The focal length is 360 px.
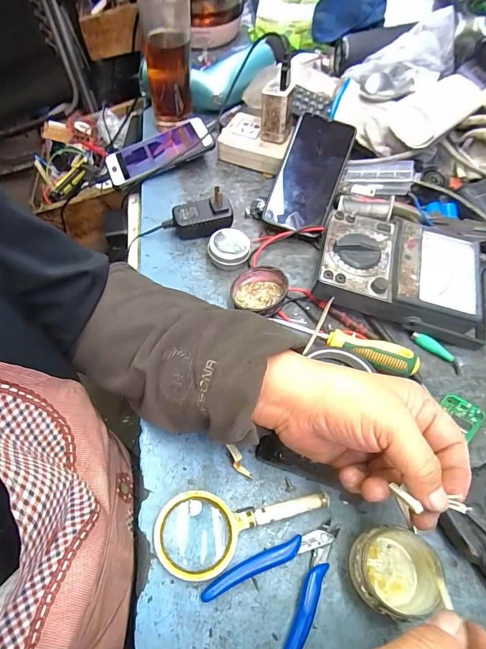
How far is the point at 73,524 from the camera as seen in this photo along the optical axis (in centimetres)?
22.0

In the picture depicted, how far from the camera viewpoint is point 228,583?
257mm

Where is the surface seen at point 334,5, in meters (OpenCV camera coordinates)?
(0.138, -0.494, 0.689)

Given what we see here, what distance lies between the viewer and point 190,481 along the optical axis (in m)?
0.310

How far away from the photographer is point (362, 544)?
0.872 ft

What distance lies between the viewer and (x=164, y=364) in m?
0.295

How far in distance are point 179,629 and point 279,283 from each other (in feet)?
1.136

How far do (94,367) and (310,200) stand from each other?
34.3 centimetres

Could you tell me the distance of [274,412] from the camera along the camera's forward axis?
26.8 cm

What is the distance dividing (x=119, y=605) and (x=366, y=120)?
645 millimetres

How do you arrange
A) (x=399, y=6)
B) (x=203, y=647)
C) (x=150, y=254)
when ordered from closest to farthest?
(x=203, y=647)
(x=150, y=254)
(x=399, y=6)

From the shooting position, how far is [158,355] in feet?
0.962

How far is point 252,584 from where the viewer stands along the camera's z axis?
0.266 m

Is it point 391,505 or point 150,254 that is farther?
point 150,254

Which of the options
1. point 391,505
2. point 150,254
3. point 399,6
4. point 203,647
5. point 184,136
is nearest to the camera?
point 203,647

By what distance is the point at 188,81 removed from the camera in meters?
0.615

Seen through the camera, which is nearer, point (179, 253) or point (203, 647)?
point (203, 647)

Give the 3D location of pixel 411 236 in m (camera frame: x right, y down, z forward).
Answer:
(0.180, -0.088, 0.436)

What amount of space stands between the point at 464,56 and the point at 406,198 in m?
0.269

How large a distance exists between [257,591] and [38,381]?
0.236 meters

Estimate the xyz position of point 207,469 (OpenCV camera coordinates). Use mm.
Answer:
(-33, 136, 317)

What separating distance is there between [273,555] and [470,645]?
0.435ft

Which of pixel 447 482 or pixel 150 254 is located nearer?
pixel 447 482
